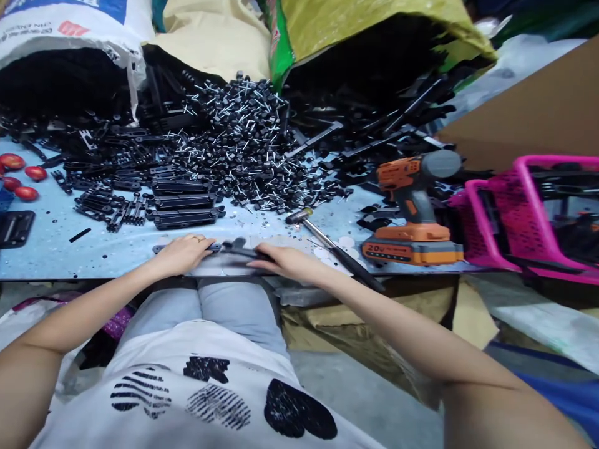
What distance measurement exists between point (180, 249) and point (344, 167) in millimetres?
480

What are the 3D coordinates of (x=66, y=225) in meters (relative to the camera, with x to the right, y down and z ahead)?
(-0.475, 0.003, 0.261)

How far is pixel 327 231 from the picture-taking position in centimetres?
53.6

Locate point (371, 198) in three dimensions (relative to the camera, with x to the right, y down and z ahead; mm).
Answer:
(157, -87, 642)

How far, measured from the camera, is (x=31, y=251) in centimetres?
21.0

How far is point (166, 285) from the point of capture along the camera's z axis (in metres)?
0.388

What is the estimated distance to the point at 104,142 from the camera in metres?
0.344

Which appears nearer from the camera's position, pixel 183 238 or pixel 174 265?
pixel 174 265

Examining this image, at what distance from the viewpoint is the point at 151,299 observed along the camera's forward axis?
0.338 m

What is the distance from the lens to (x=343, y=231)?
55.8 cm

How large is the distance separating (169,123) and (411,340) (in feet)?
2.312

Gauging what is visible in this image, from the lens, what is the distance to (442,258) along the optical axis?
0.465 meters

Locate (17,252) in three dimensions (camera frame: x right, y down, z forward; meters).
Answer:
(-0.534, 0.078, 0.195)

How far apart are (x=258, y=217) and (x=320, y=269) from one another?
0.203 metres

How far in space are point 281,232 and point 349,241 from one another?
0.154 meters

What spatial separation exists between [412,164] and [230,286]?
0.424m

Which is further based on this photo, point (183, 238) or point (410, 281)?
point (410, 281)

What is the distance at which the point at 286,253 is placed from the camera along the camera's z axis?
355 millimetres

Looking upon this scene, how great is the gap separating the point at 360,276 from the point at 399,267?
4.52 inches

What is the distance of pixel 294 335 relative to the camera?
0.957 meters

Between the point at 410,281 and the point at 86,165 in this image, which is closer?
the point at 86,165
